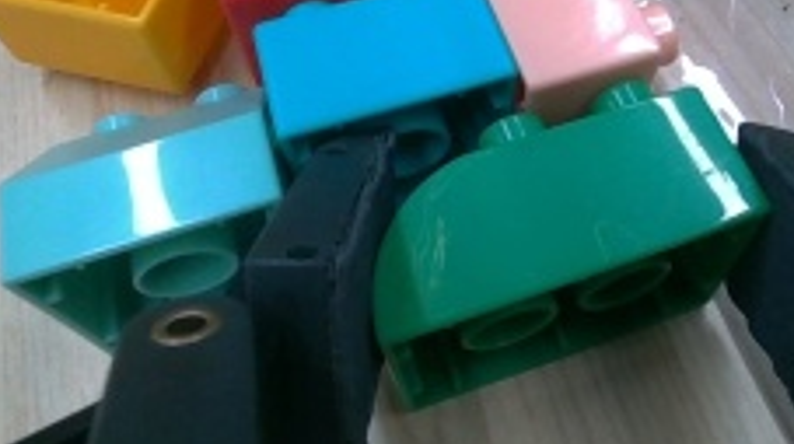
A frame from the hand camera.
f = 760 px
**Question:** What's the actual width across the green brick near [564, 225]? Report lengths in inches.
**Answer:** Maybe 1.6 inches.

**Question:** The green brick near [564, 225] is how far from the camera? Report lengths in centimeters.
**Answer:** Estimated at 7.6 centimeters.

